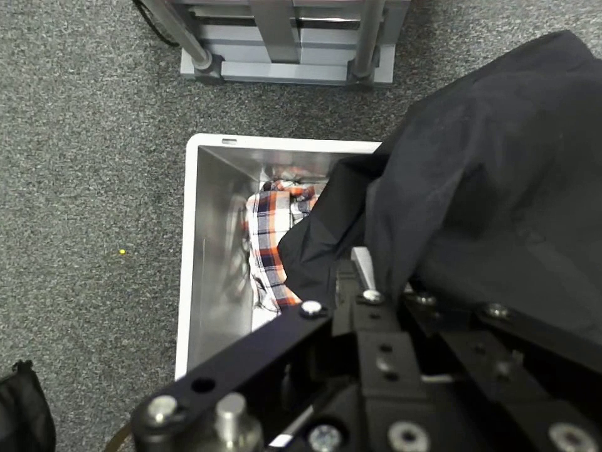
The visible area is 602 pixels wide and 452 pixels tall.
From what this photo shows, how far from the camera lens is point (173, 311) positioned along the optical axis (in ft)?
4.317

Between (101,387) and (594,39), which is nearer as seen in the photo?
(594,39)

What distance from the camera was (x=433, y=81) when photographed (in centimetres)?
125.4

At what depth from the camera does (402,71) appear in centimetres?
126.1

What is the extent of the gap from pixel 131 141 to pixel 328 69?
643 mm

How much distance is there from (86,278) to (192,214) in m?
0.966

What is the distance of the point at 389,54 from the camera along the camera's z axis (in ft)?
3.878

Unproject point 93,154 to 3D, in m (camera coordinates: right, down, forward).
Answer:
(-0.657, -0.227, 1.336)

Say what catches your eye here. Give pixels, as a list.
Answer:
- plaid garment (269, 236)

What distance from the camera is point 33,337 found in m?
1.354

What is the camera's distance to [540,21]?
1231mm

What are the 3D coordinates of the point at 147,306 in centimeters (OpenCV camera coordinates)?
(-48.0, 24.9, 132.2)

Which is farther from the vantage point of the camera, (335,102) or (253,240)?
(335,102)

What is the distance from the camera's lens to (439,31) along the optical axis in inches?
49.34

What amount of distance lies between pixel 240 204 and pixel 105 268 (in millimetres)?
722

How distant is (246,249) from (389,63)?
2.224 ft

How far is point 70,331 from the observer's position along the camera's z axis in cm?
134.3
